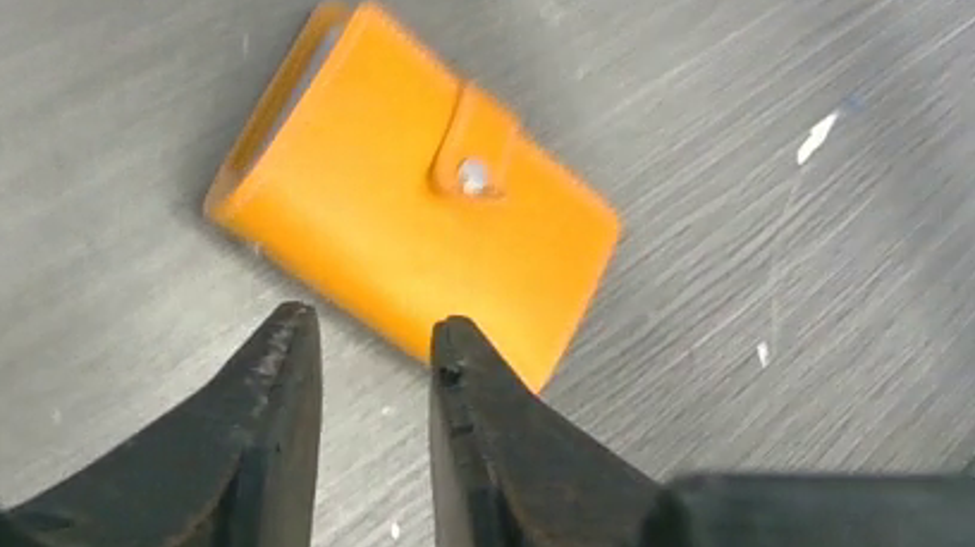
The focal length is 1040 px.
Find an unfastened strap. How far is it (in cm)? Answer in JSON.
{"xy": [481, 132], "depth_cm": 28.2}
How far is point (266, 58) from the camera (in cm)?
28.6
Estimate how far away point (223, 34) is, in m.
0.280
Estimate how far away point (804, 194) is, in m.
0.385
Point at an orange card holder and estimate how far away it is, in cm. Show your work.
Position in the image: (390, 189)
Edge pixels: (349, 312), (496, 100)
Size in pixels = √((496 − 349)² + (312 − 100)²) = 258 px
Physical size ≈ 7.1 cm
Depth = focal length × physical size / size in pixels = 1040 × 7.1 / 258 = 28.6 cm
